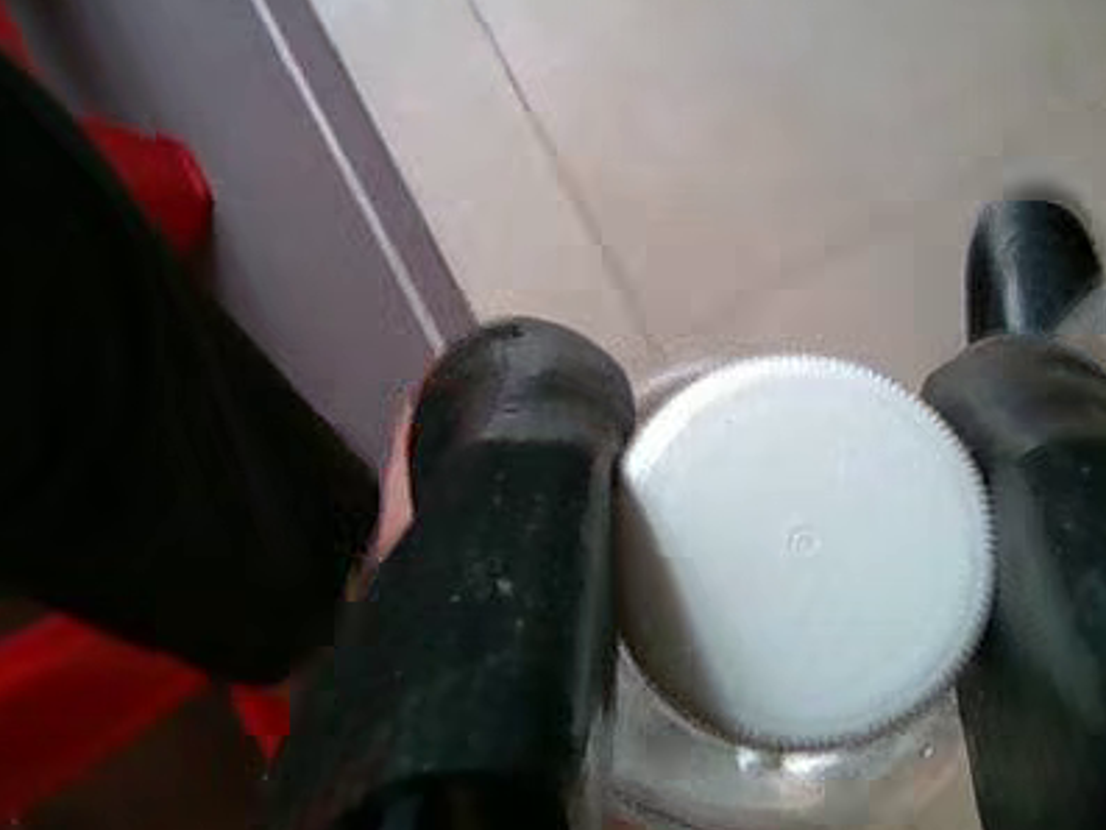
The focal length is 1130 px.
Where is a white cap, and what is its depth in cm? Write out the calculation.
Location: (806, 541)
Edges: (805, 357), (805, 747)
Apparent size = 747 - 357 = 390 px
Physical size: about 2.7 cm
Depth = focal length * physical size / apparent size = 1130 * 2.7 / 390 = 7.8 cm
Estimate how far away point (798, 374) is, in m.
0.08
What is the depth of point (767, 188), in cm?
68.3
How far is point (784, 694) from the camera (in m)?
0.07
